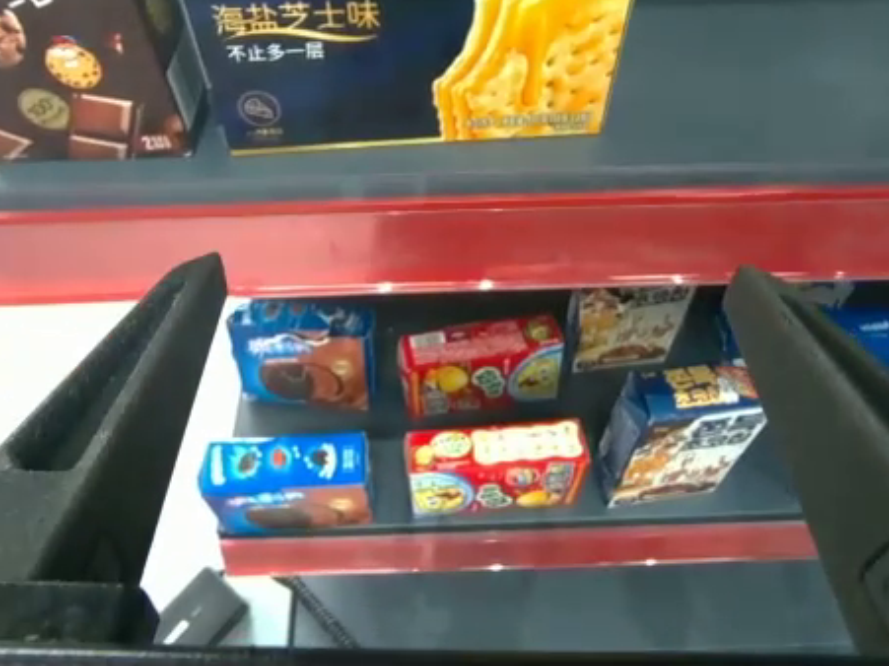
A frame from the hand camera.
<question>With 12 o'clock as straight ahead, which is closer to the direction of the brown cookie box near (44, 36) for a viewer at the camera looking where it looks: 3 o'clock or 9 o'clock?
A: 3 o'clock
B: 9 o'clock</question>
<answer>B</answer>
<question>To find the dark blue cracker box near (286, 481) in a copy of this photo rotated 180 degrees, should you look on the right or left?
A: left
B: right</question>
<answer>B</answer>
